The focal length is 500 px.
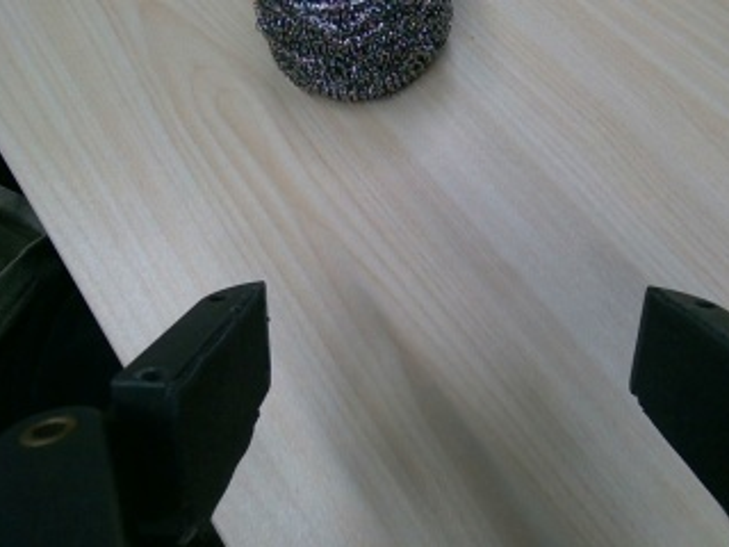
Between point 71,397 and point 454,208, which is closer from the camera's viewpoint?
point 454,208

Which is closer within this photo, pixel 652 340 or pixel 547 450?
pixel 652 340

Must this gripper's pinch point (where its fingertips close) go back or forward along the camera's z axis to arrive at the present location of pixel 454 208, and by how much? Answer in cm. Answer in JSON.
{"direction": "forward", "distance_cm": 3.9}

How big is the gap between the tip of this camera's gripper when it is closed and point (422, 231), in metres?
0.042

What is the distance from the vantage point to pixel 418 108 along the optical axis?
0.527ft

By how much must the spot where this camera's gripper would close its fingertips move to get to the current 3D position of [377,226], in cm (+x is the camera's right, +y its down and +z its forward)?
(-1.3, -2.1, 4.0)

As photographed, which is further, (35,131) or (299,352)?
(35,131)

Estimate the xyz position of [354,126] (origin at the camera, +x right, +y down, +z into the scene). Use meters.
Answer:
(-0.003, -0.048, 0.162)

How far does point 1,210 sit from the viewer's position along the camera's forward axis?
0.945 ft

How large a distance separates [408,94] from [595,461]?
124mm

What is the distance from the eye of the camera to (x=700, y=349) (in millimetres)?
73

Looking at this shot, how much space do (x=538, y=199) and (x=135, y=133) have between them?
134mm

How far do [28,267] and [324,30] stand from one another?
0.240 meters

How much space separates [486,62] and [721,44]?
76 millimetres

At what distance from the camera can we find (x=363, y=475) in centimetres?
13.3

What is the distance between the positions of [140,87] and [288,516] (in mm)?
147

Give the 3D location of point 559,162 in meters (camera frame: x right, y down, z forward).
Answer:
(0.061, -0.034, 0.149)

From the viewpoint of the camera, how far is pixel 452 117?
0.518 ft

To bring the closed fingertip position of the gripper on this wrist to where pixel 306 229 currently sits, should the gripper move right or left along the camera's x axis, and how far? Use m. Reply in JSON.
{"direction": "left", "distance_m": 0.035}

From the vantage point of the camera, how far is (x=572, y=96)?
154 mm

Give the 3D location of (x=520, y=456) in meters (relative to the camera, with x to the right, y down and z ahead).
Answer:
(0.042, 0.049, 0.129)

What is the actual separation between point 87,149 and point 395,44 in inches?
4.26

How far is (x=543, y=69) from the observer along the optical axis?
0.158 m

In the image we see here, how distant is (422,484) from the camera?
0.131m

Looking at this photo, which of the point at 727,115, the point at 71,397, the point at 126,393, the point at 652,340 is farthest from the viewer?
the point at 71,397

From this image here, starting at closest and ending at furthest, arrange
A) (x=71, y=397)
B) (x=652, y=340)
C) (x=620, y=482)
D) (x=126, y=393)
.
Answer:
(x=126, y=393)
(x=652, y=340)
(x=620, y=482)
(x=71, y=397)

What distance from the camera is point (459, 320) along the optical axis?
0.462 feet
